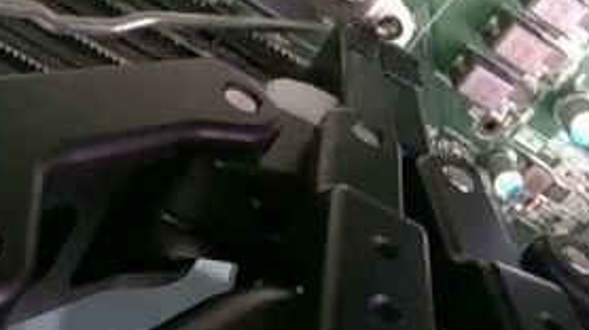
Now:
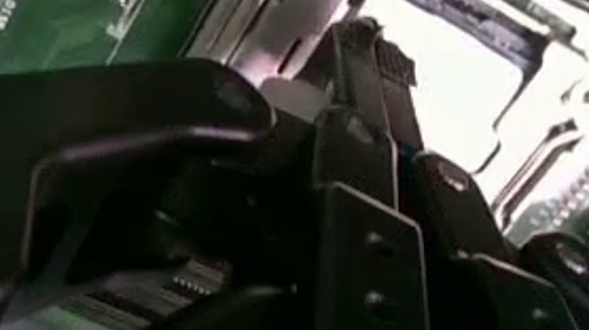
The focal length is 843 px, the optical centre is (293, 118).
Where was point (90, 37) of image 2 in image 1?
out of view
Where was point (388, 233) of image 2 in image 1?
on the gripper
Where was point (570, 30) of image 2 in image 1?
out of view
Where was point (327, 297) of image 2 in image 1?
on the gripper
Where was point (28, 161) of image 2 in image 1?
on the gripper
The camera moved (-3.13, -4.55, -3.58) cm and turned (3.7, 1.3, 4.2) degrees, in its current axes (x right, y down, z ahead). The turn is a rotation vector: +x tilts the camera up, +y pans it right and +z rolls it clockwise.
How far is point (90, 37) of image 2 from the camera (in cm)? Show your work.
In image 1: out of view, so can't triangulate
Estimated depth ≈ 16.8 cm
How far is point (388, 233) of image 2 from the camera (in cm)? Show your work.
In image 1: it moves with the camera, so can't triangulate
Estimated depth ≈ 9.8 cm
